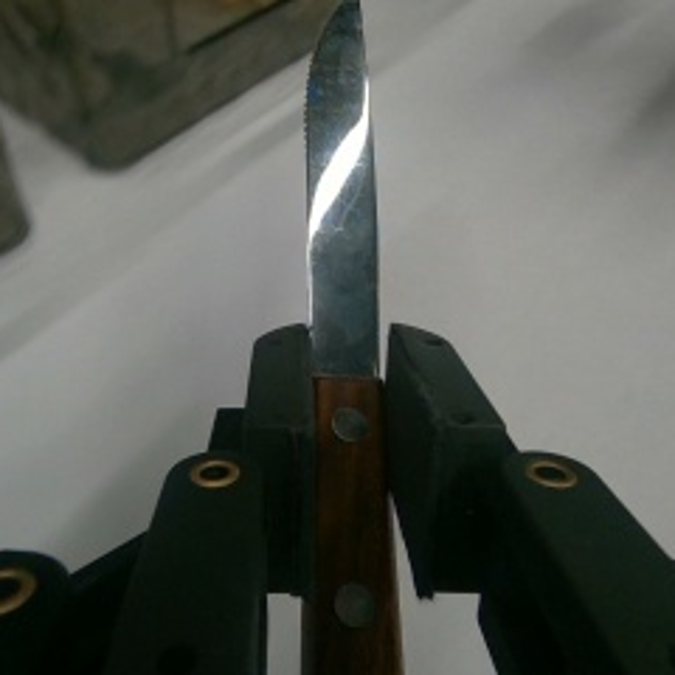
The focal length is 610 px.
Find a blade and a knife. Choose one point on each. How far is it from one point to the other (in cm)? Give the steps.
Blade: pixel (344, 243), depth ≈ 10.5 cm
Knife: pixel (347, 611), depth ≈ 8.3 cm
Difference across the image ≈ 5.4 cm
Depth difference = 10.5 - 8.3 = 2.2 cm
Total distance = sqrt(difference across the image^2 + depth difference^2) = sqrt(5.4^2 + 2.2^2) = 5.8 cm
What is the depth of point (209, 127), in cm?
23.3
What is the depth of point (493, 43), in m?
0.288
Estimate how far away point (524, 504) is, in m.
0.065
